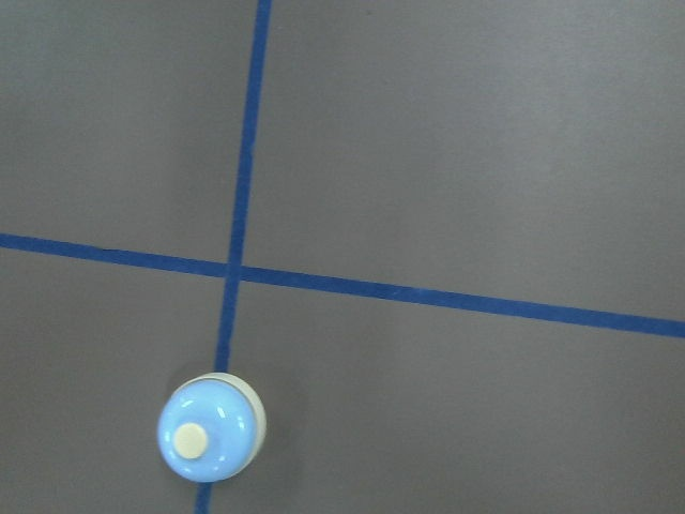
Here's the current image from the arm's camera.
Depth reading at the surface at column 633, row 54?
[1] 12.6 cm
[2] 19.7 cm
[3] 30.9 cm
3
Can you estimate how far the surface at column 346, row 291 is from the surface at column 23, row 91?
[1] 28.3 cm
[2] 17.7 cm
1
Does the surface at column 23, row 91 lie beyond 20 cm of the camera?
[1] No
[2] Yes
2
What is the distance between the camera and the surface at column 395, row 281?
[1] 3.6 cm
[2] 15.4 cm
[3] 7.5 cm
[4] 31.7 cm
4
